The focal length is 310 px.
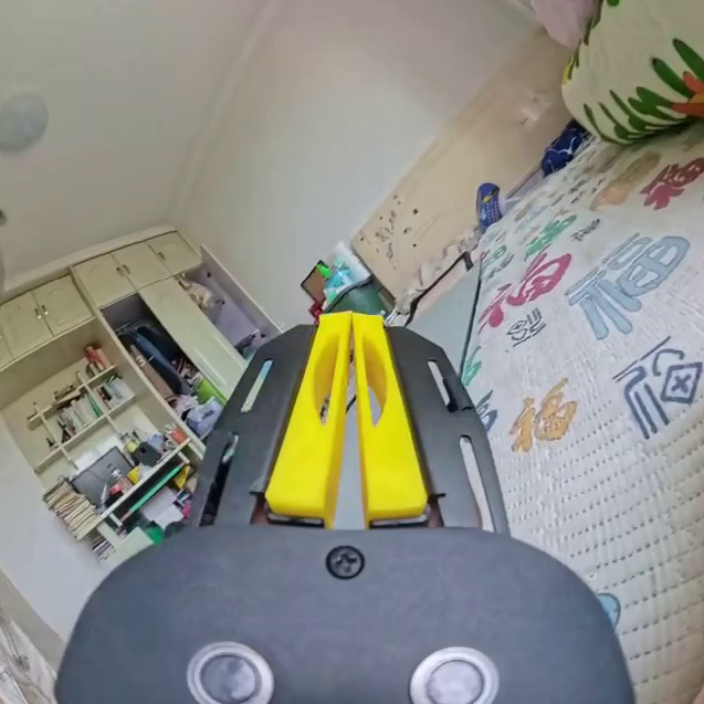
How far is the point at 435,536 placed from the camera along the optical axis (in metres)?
0.050

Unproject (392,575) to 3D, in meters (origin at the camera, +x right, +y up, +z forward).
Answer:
(0.007, -0.038, 0.045)

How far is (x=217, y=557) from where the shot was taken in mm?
45

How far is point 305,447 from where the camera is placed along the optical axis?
72mm

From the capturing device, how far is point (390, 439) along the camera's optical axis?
0.073 m

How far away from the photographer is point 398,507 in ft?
0.197

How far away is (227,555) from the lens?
0.046 metres

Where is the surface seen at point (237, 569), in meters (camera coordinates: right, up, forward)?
(-0.019, -0.038, 0.044)

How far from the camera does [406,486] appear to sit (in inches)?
2.49

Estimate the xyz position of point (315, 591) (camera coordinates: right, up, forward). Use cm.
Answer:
(-0.6, -4.0, 4.3)

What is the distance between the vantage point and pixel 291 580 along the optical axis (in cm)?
4.4

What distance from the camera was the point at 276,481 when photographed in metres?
0.065
